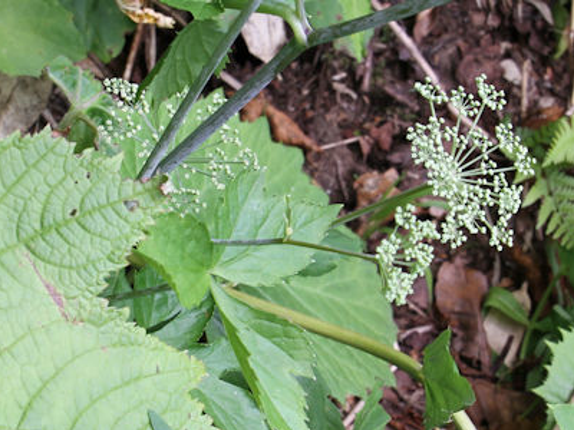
Find the depth of the spot at x=368, y=426. approx. 21.6 inches
What distance is the umbel flower cluster at x=457, y=182 from the camera at? approx. 17.0 inches
Depth-wise, which is further back, the thick green stem at x=332, y=331 or the broad pale green leaf at x=270, y=366? the thick green stem
How far off is the dark green leaf at x=442, y=384 from whoever took this picture? approx. 16.6 inches
